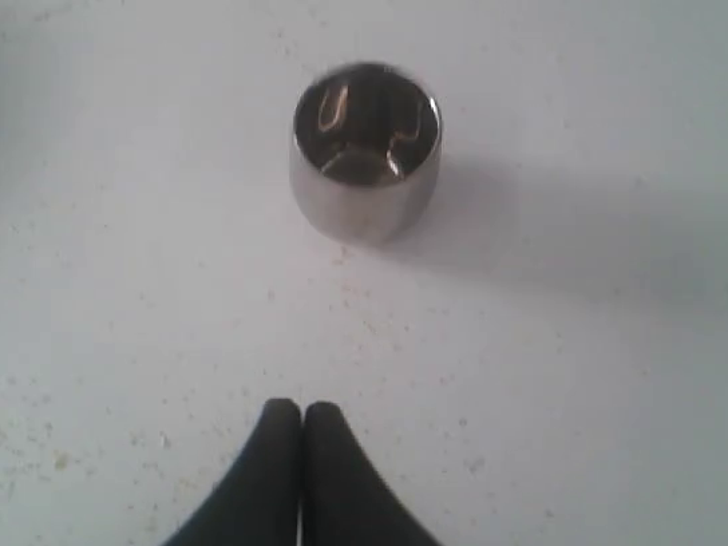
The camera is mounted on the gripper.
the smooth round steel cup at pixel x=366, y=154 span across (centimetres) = 6.5
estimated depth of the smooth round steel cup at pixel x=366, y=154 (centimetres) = 35.0
